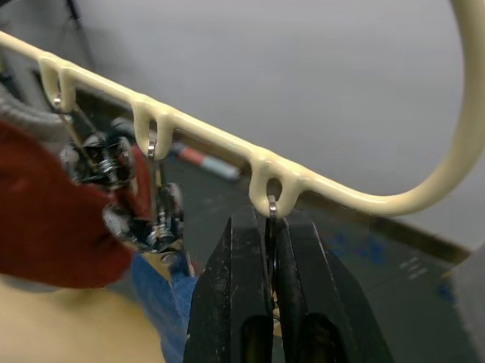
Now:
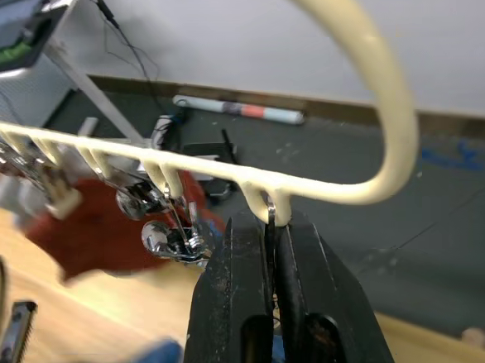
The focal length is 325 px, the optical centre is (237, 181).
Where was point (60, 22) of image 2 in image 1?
[15, 0]
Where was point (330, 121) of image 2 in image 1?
hidden
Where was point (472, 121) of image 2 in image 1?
[383, 219]
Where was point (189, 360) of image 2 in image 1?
on the gripper
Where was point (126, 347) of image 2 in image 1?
out of view
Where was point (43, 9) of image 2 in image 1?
out of view
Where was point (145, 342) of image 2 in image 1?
out of view
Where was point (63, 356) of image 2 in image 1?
out of view
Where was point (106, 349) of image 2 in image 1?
out of view
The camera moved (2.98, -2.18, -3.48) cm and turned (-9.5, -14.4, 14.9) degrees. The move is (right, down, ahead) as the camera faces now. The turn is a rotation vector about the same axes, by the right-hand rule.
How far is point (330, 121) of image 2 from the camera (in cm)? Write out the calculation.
Same point in image 1: hidden, so can't triangulate
Depth ~ 114.8 cm
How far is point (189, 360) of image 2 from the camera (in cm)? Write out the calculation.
Same point in image 1: it moves with the camera, so can't triangulate
Depth ~ 5.6 cm
